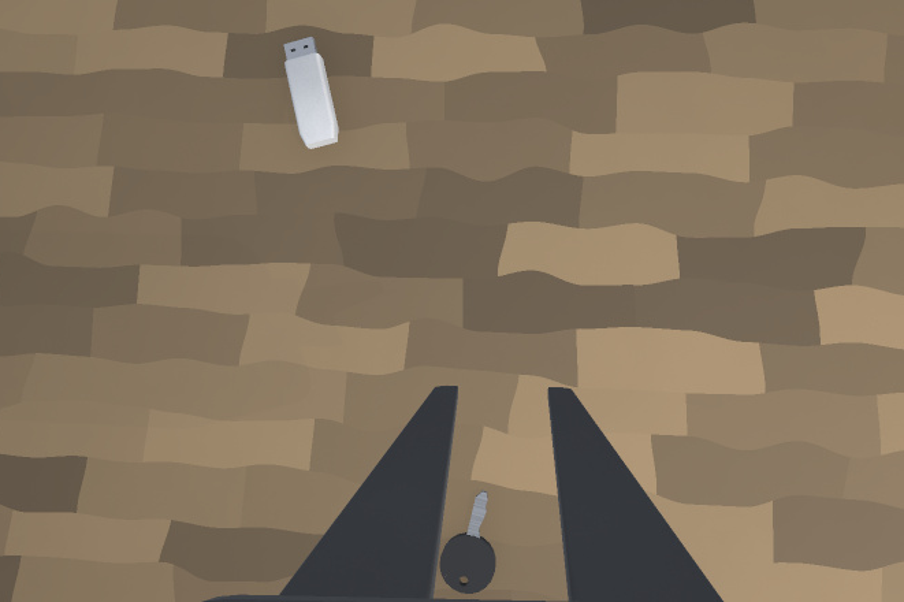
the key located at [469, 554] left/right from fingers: 0.5 inches left.
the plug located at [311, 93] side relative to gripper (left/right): Left.
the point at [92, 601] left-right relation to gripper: Left.
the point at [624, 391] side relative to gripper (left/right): Right.
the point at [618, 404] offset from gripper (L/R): 2.0 inches right.
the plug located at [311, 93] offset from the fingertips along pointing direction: 5.2 inches.
